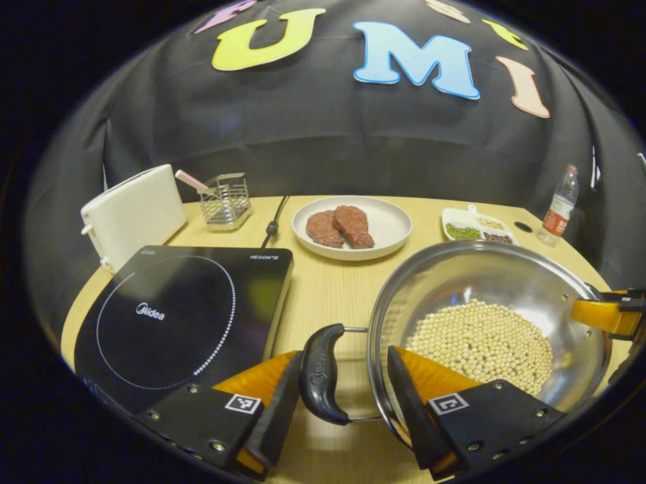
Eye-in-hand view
the induction cooktop near 180,316 depth value	165 mm
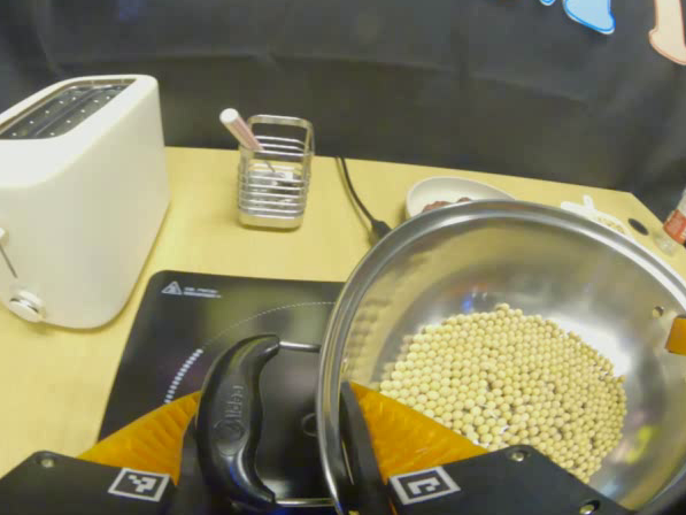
the black induction cooktop near 205,332 depth value	229 mm
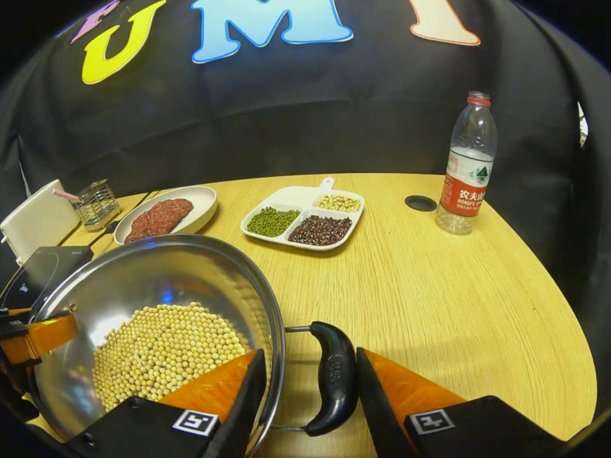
the point at 151,272 depth value	229 mm
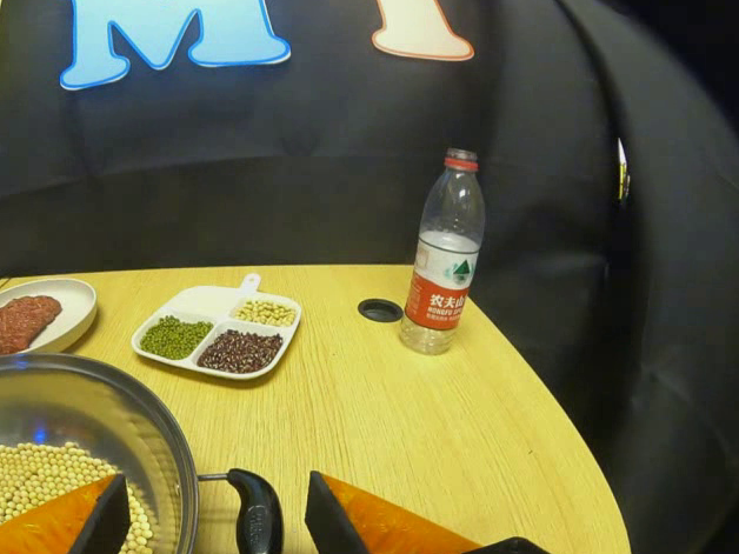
the point at 144,45 depth value	397 mm
